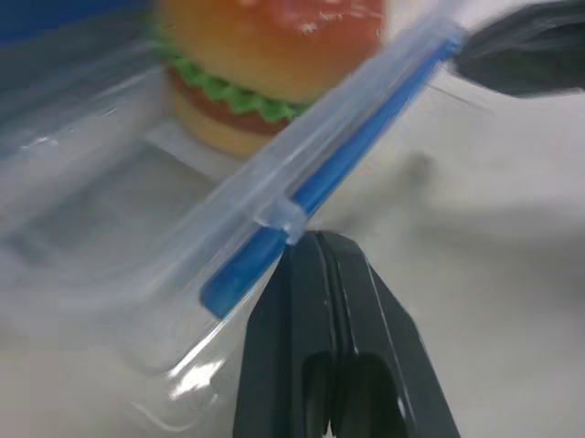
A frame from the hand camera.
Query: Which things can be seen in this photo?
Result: The photo shows a toy-like hamburger, a clear plastic container with a blue strip along its edge, dark gripper fingers and a pale surface.
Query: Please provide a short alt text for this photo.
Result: Gripper at a clear container's blue-striped edge
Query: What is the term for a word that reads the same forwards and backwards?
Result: Such a word is called a palindrome.
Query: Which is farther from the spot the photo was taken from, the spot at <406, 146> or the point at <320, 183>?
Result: The spot at <406, 146>
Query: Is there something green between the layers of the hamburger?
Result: Yes, a frilly green layer resembling lettuce is visible beneath the top bun.
